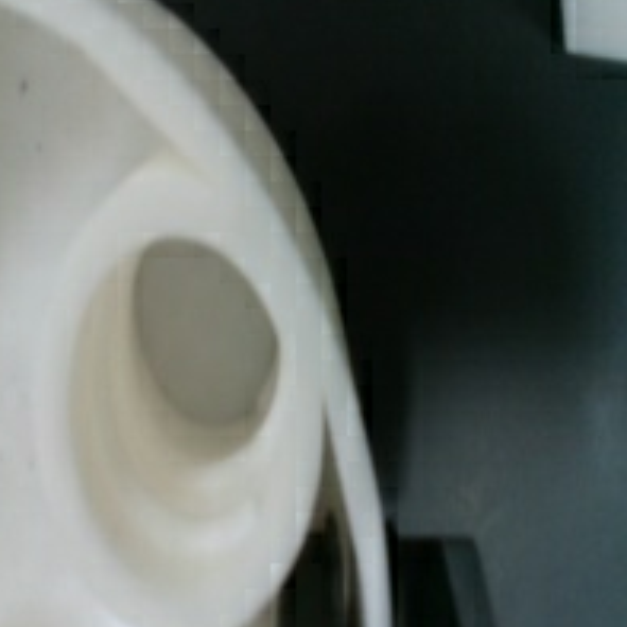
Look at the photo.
Input: If you measured straight from the spot at pixel (30, 262) to the spot at pixel (373, 246) with a ruler, what would you get?
a. 0.9 inches
b. 1.4 inches
c. 3.1 inches
d. 2.1 inches
Output: d
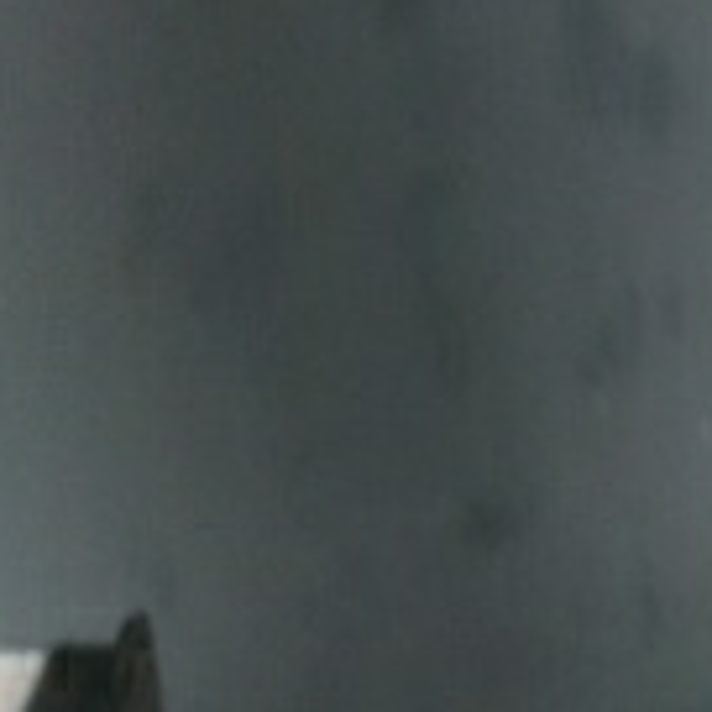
Input: If you measured straight from the spot at pixel (196, 536) to the spot at pixel (353, 479) with a ruler, what would you get?
a. 1.2 inches
b. 0.4 inches
c. 0.7 inches
Output: a
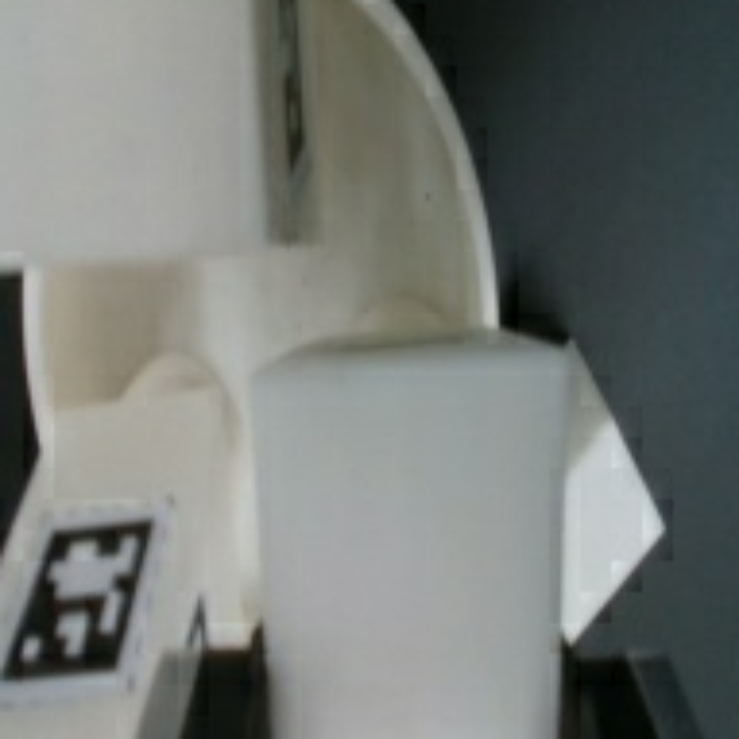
Input: If you measured straight from the spot at pixel (489, 129) to the spot at pixel (284, 272) with a ruler, what would you get?
a. 1.4 inches
b. 2.1 inches
Output: b
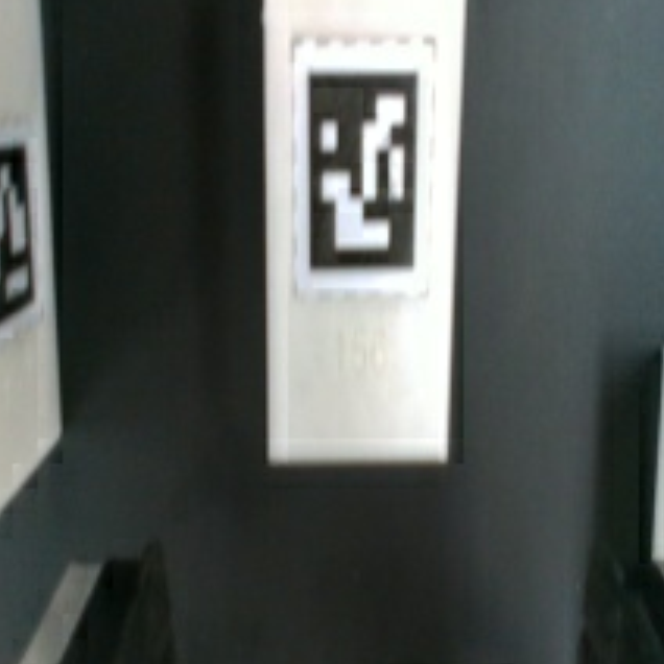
Input: If you measured straight from the spot at pixel (449, 649) to the spot at pixel (374, 599) with a ruler, what would you get?
a. 0.5 inches
b. 0.9 inches
Output: b
